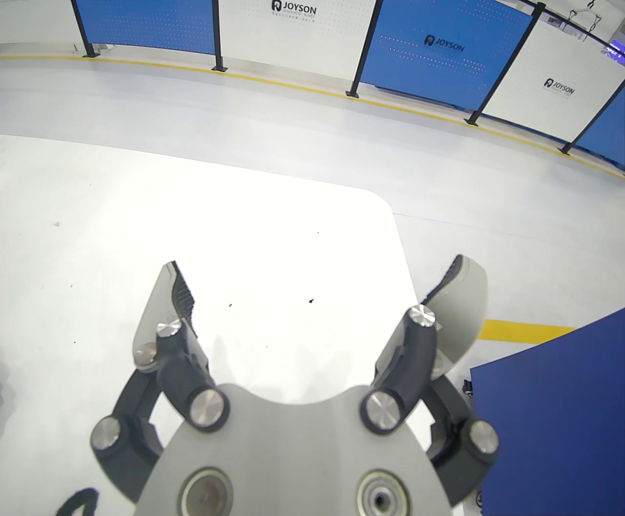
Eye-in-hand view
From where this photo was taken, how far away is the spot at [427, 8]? ~1.71 metres
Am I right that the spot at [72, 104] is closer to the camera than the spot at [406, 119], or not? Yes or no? Yes
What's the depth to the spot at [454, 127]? ~2.34 metres
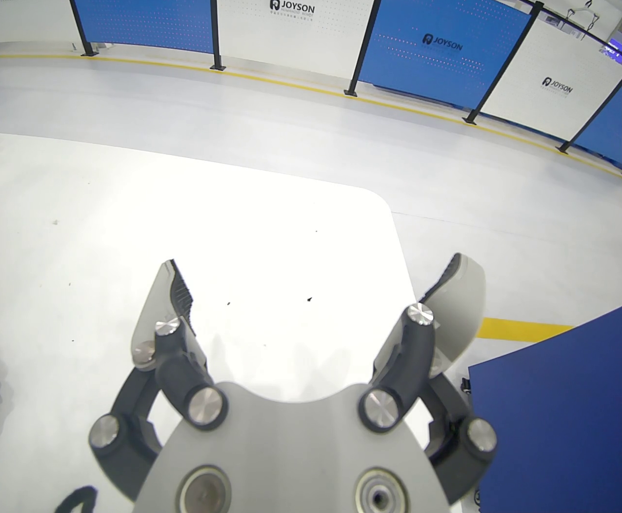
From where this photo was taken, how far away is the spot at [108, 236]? ~0.27 metres
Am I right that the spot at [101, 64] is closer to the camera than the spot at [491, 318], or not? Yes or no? No
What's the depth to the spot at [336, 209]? ~0.38 metres
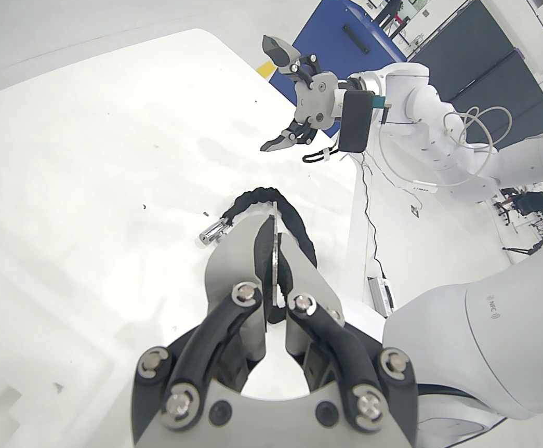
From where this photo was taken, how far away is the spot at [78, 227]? ~0.28 metres
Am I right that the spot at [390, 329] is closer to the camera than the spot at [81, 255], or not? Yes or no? No
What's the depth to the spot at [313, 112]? ~0.37 metres
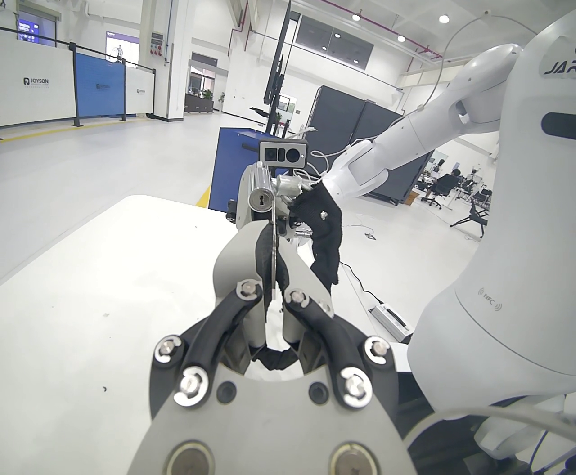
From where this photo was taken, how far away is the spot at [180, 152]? ~3.36 metres
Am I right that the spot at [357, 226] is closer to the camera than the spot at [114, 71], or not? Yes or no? Yes
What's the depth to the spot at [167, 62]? ~4.33 metres
